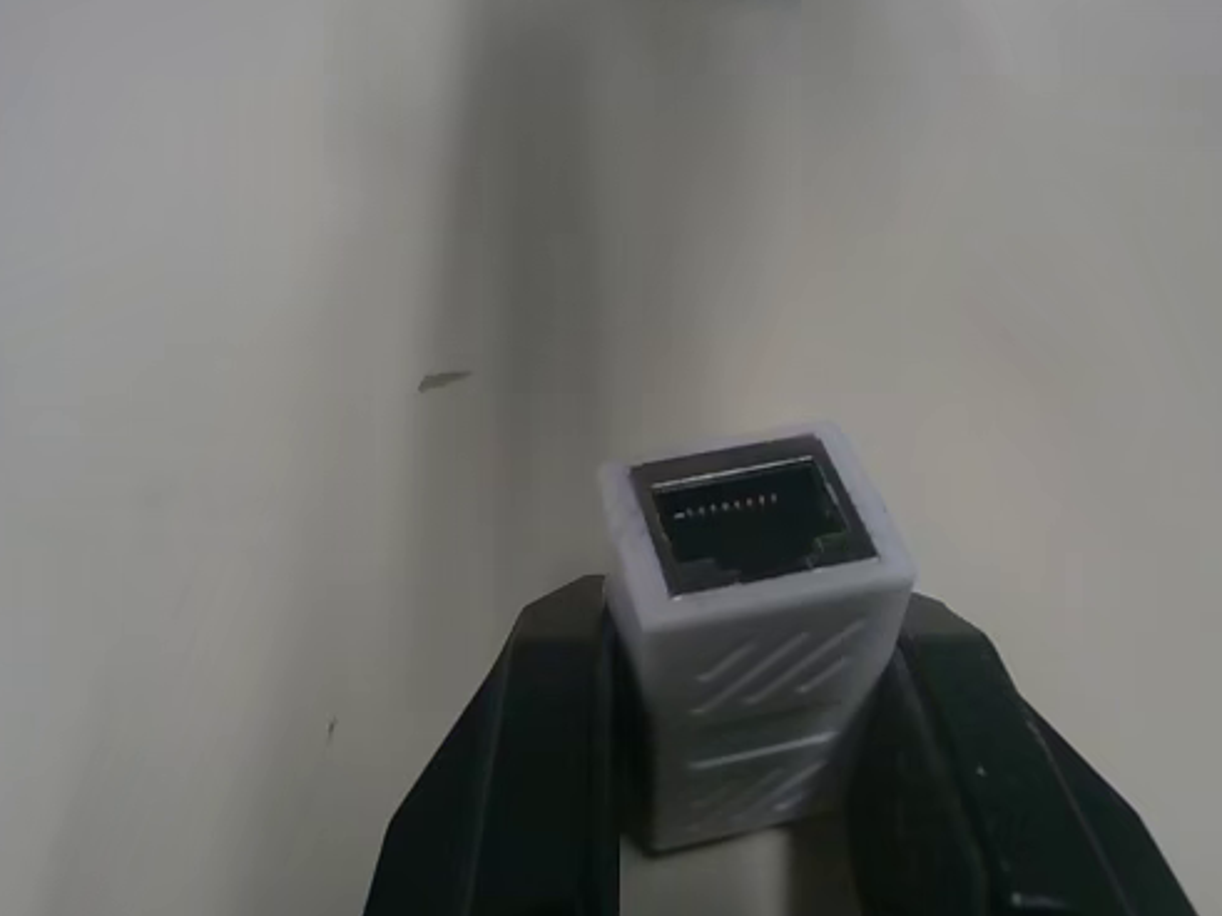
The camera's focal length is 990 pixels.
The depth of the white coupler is 2.8 inches.
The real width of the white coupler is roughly 0.8 inches.
